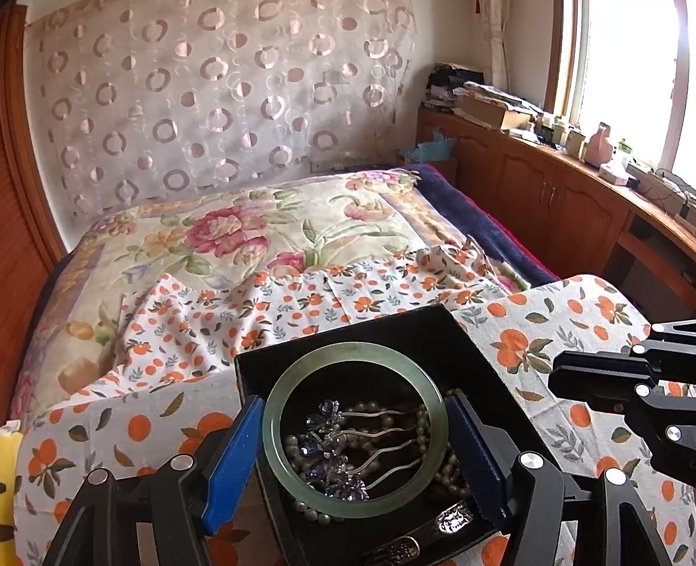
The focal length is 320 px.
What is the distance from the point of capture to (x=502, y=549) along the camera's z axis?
11.2 centimetres

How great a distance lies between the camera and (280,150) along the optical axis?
1784 mm

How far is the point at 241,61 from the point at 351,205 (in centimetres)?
120.2

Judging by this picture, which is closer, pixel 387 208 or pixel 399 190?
pixel 387 208

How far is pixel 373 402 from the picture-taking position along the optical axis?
0.602 ft

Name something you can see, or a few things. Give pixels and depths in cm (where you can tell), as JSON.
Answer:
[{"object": "purple beaded hair comb", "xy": [326, 439], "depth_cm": 14.7}, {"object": "open black jewelry box", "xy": [408, 328], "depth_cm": 18.2}, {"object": "pale green jade bangle", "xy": [281, 399]}, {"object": "floral bedspread", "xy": [255, 235], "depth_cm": 88.7}, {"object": "silver cuff", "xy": [455, 519], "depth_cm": 9.4}]

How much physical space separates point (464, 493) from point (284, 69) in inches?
76.96

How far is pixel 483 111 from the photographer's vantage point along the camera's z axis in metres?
1.420

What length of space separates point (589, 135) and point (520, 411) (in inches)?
66.00

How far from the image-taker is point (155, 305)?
599 mm

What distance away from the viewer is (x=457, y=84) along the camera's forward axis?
157.6 cm

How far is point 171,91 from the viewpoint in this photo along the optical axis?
1302mm

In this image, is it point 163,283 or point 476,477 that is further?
point 163,283

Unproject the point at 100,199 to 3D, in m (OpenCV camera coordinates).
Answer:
(-1.518, -0.568, 1.443)

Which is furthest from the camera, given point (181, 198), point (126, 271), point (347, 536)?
point (181, 198)

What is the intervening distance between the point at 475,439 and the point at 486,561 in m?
0.112

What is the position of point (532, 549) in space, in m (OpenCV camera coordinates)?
(0.037, 0.052, 0.037)

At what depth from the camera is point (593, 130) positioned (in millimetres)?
1232
